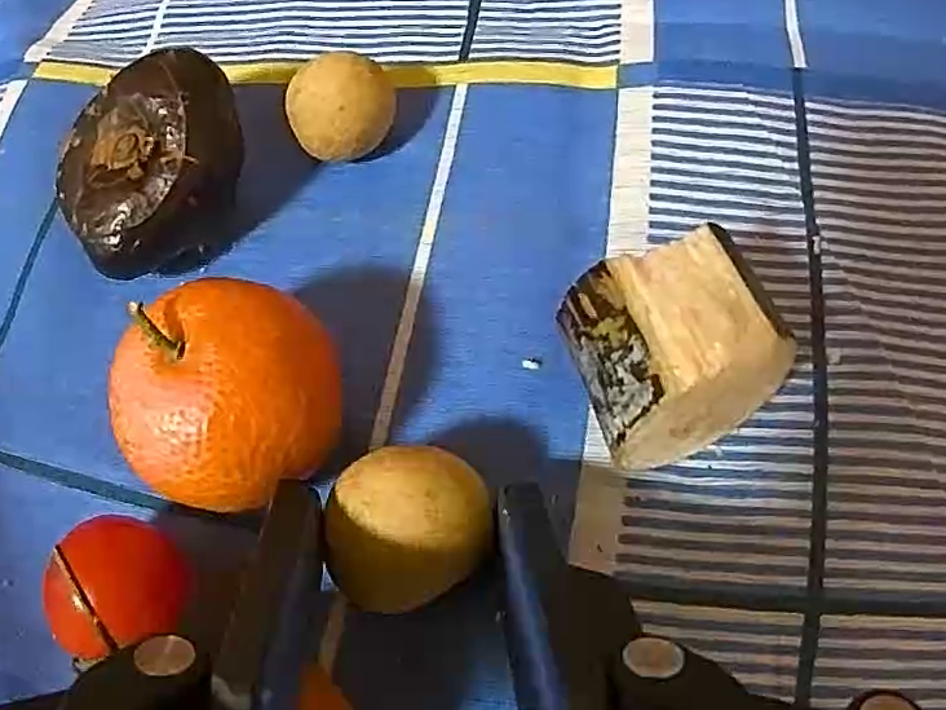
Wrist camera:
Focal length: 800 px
To avoid crossing, the arm entering from the image's left edge should take which object, the small tan ball fruit located at <340, 106> or the pale cut chunk?
the small tan ball fruit
Relative to the small tan ball fruit located at <340, 106>, does the small yellow-brown fruit located at <409, 524> belong to the foreground or the background of the shot?
the foreground
Putting the small tan ball fruit located at <340, 106> into the spot the red tomato located at <113, 583> currently occupies means moving it which way in the image, left or right?
left
From the camera's viewpoint, would 'go left of the small yellow-brown fruit located at <409, 524>' be a good hint for finding the pale cut chunk?
no
If this photo were mirrored left to right, would the red tomato located at <113, 583> end up on the left half?
no
